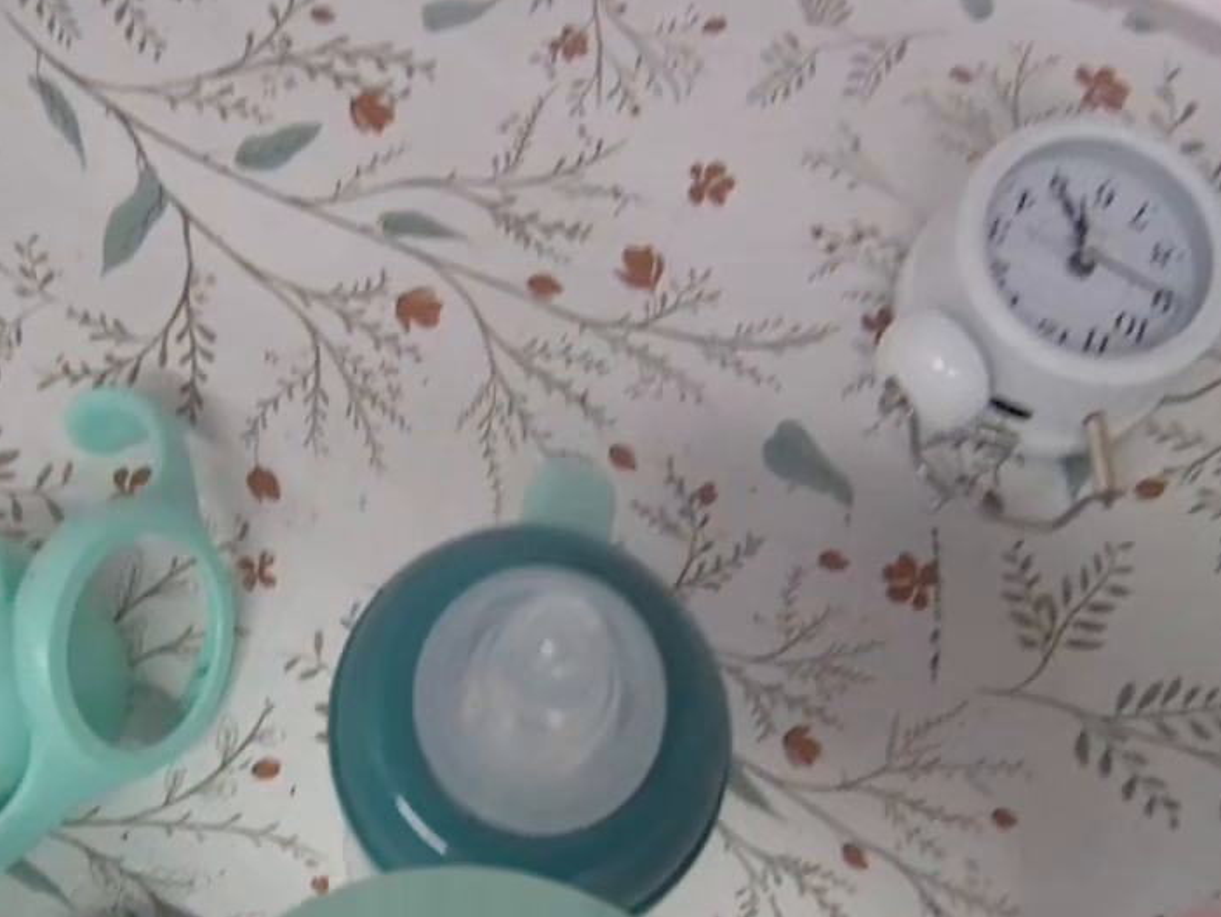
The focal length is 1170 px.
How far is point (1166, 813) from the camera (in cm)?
33.4
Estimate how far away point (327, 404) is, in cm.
37.0
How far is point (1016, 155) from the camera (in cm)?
34.5
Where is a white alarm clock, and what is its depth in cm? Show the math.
Pixel: (1065, 286)
Endpoints: (934, 431), (1181, 157)
Size in pixels = sqrt((1181 - 934)**2 + (431 - 157)**2) = 369 px
Real size ~ 10.6 cm
Distance = focal length * real size / size in pixels = 1170 * 10.6 / 369 = 33.6 cm
